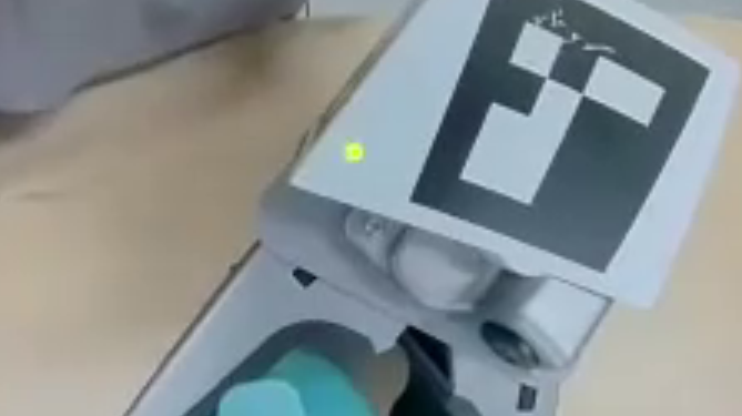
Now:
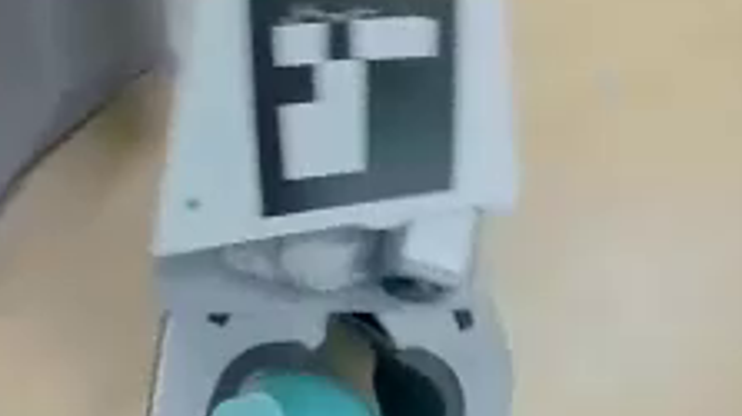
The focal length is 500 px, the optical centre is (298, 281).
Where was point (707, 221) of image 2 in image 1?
[739, 387]
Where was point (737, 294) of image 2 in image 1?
out of view
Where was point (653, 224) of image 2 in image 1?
[691, 370]
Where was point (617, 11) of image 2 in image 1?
[738, 151]
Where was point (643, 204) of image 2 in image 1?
[690, 348]
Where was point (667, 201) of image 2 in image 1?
[712, 353]
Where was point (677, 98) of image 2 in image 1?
out of view
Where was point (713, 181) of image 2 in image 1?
out of view
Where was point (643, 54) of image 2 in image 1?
out of view
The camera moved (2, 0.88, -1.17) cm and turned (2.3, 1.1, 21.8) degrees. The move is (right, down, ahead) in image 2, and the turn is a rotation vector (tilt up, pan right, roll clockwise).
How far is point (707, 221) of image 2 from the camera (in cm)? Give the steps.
In image 1: (739, 387)
Lens distortion: too large to triangulate
Depth ≈ 28.8 cm
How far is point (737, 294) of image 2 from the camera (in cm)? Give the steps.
In image 1: out of view, so can't triangulate
Depth ≈ 27.9 cm
